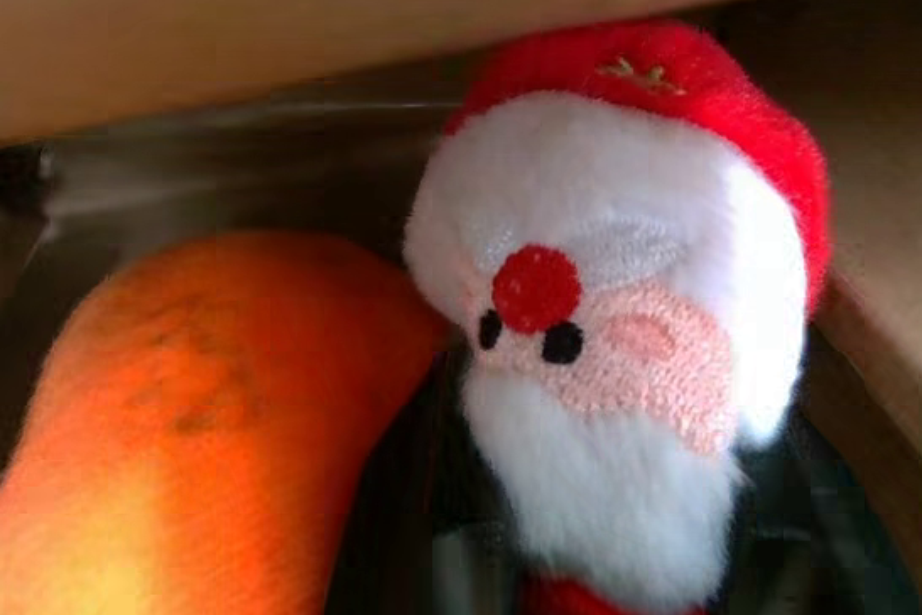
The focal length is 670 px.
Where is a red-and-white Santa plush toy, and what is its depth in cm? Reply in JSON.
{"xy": [617, 228], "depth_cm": 6.8}
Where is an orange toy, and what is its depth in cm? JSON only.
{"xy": [220, 392], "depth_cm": 8.1}
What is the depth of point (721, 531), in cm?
6.3
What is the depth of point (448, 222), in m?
0.081
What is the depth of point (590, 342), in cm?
6.6
